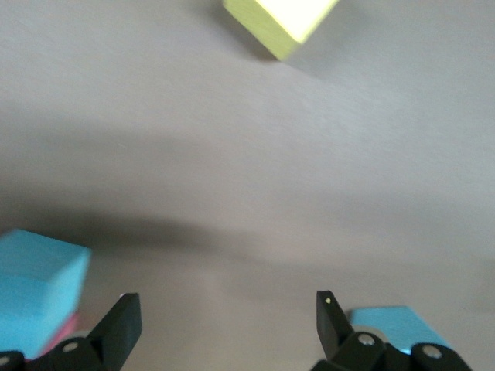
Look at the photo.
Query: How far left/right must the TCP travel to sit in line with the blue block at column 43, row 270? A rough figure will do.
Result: left by 13 centimeters
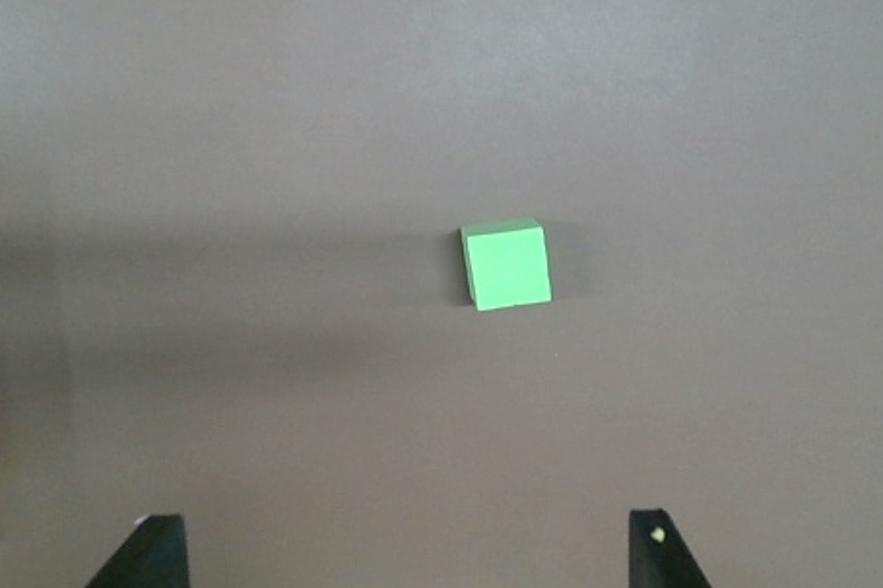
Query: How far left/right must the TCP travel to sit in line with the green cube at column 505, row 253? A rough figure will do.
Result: right by 5 centimeters
